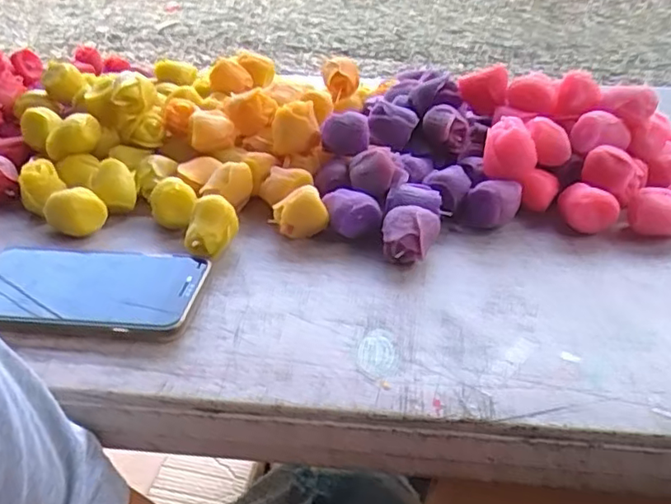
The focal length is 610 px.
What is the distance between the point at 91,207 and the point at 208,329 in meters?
0.154

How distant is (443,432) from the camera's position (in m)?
0.323

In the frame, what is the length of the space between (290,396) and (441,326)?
4.19 inches

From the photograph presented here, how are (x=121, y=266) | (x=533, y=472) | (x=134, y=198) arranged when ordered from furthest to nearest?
(x=134, y=198) → (x=121, y=266) → (x=533, y=472)

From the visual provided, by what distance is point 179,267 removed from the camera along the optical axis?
42.1 cm

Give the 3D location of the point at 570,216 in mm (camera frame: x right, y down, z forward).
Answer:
(183, -28, 469)

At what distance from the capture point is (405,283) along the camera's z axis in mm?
416

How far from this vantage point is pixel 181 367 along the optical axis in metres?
0.356

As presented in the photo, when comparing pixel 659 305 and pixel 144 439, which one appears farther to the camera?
pixel 659 305

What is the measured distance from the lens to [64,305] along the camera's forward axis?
39.1 cm

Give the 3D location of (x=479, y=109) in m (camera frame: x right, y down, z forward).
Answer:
(0.132, -0.132, 0.557)

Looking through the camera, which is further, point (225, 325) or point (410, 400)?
point (225, 325)

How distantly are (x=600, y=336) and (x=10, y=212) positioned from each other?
1.501 feet

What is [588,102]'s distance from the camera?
51.7 centimetres

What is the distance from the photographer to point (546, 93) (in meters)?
0.523

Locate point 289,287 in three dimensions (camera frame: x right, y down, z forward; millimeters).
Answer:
(-31, 24, 415)

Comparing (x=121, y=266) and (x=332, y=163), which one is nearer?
(x=121, y=266)

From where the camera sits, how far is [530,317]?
1.264ft

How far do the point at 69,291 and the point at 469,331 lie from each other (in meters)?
0.261

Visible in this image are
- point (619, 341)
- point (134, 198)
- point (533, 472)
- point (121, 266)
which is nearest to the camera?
point (533, 472)

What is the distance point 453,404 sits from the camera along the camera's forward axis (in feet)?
1.078

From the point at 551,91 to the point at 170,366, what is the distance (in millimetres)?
389

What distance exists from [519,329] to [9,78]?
0.529 metres
